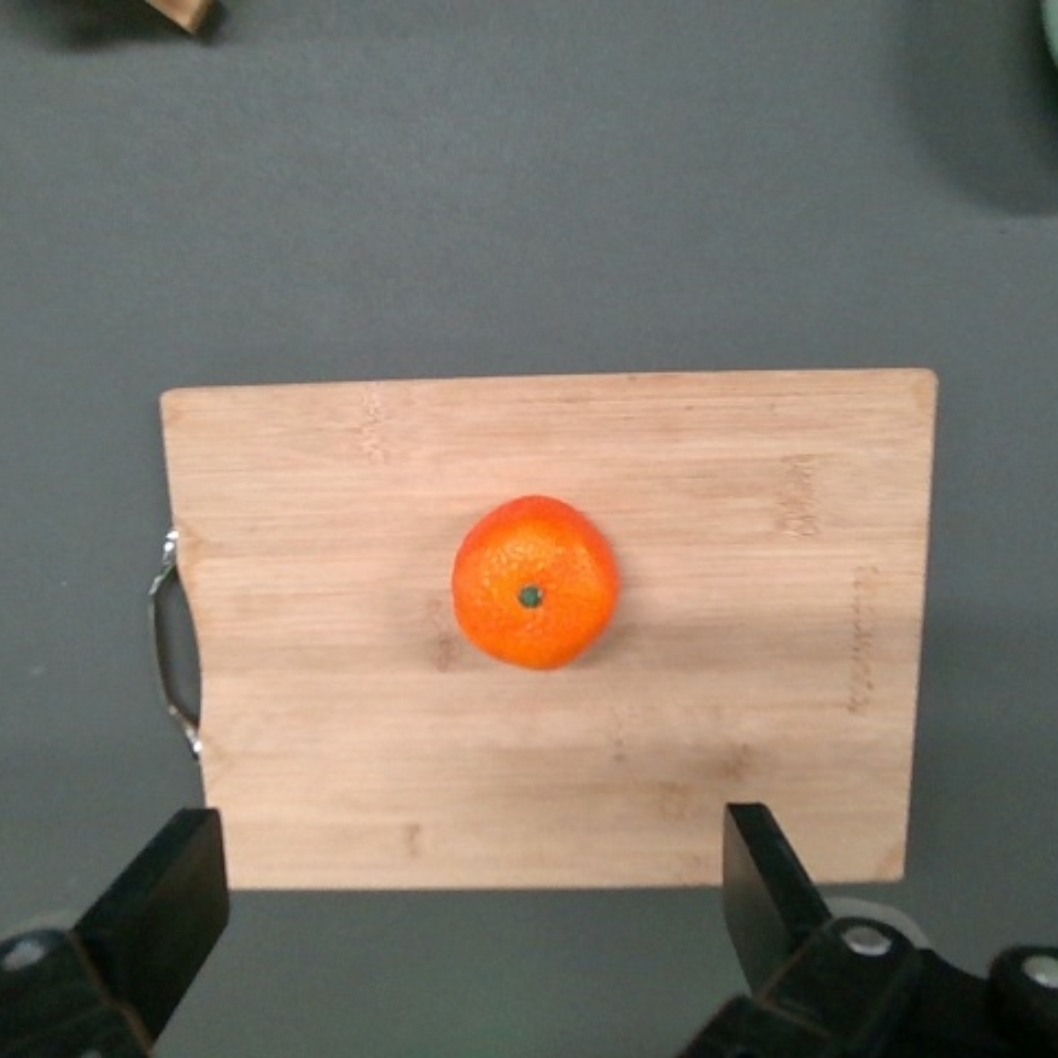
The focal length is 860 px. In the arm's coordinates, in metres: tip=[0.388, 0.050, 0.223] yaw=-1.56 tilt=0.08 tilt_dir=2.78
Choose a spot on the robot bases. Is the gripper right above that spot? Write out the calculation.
Robot bases: pixel (146, 935)
Going straight down, the gripper lands at: (517, 631)
Error right in the picture ≈ -0.043 m
Error up in the picture ≈ 0.013 m (measured parallel to the ground, though from here the point appears below the landing spot)
Picture right, in the arm's axes = (cos(yaw), sin(yaw)) = (cos(-1.56), sin(-1.56)) = (0.011, -1.000)
Picture up, in the arm's axes = (-sin(yaw), cos(yaw)) = (1.000, 0.011)
Move = error right × picture right + error up × picture up = -0.043 × (0.011, -1.000) + 0.013 × (1.000, 0.011) = (0.013, 0.043) m
New position = tip + move = (0.388, 0.050) + (0.013, 0.043) = (0.401, 0.093) m
Distance to move = √(0.013² + 0.043²) = 0.045 m
Lined up (within 0.02 m)? 0.045 ≥ 0.02, so no
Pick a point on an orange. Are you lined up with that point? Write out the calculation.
Orange: pixel (534, 583)
Going straight down, the gripper lands at: (517, 631)
Error right in the picture ≈ 0.006 m
Error up in the picture ≈ 0.018 m
Picture right, in the arm's axes = (cos(yaw), sin(yaw)) = (cos(-1.56), sin(-1.56)) = (0.011, -1.000)
Picture up, in the arm's axes = (-sin(yaw), cos(yaw)) = (1.000, 0.011)
Move = error right × picture right + error up × picture up = 0.006 × (0.011, -1.000) + 0.018 × (1.000, 0.011) = (0.018, -0.006) m
New position = tip + move = (0.388, 0.050) + (0.018, -0.006) = (0.406, 0.044) m
Distance to move = √(0.018² + (-0.006)²) = 0.019 m
Lined up (within 0.02 m)? 0.019 < 0.02, so yes
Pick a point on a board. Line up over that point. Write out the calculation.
Board: pixel (349, 706)
Going straight down, the gripper lands at: (517, 631)
Error right in the picture ≈ -0.081 m
Error up in the picture ≈ -0.051 m
Picture right, in the arm's axes = (cos(yaw), sin(yaw)) = (cos(-1.56), sin(-1.56)) = (0.011, -1.000)
Picture up, in the arm's axes = (-sin(yaw), cos(yaw)) = (1.000, 0.011)
Move = error right × picture right + error up × picture up = -0.081 × (0.011, -1.000) + (-0.051) × (1.000, 0.011) = (-0.052, 0.080) m
New position = tip + move = (0.388, 0.050) + (-0.052, 0.080) = (0.336, 0.130) m
Distance to move = √((-0.052)² + 0.080²) = 0.095 m
Already lined up (within 0.02 m)? 0.095 ≥ 0.02, so no
